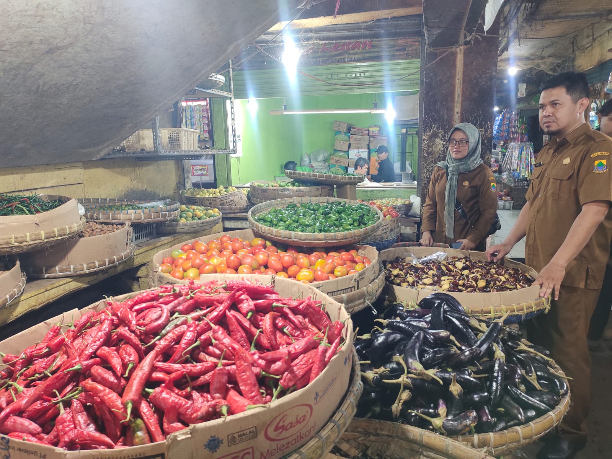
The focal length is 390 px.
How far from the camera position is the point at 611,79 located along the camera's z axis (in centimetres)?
558

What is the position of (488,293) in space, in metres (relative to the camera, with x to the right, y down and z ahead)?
(1.24, 0.43, 2.64)

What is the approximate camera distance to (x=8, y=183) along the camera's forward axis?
373cm

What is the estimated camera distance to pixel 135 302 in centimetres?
197

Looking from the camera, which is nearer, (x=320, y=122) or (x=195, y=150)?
(x=195, y=150)

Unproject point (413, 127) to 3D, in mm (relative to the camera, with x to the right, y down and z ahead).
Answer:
(3950, -3746, 14266)

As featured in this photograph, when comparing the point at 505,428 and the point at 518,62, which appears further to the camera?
the point at 518,62

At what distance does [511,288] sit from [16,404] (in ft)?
9.73

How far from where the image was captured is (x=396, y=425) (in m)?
1.75

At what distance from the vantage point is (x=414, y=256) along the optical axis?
12.3ft

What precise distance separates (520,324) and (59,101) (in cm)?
501

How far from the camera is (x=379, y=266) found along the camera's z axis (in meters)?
2.99

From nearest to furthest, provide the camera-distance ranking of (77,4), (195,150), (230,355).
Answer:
(230,355) → (77,4) → (195,150)

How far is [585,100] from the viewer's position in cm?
276

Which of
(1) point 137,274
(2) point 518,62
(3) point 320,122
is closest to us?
(1) point 137,274

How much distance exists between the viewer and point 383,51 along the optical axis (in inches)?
291

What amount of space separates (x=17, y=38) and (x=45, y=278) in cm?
182

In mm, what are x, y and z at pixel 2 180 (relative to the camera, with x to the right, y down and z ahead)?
(-2869, -461, 3672)

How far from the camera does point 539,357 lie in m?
2.32

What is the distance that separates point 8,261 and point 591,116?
8684mm

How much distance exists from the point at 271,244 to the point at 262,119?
34.6ft

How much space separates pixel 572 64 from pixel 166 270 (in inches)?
353
